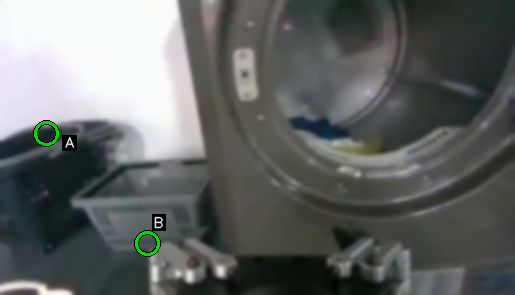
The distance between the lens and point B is 496 mm.
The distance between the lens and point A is 612 mm.
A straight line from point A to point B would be 372 mm long.
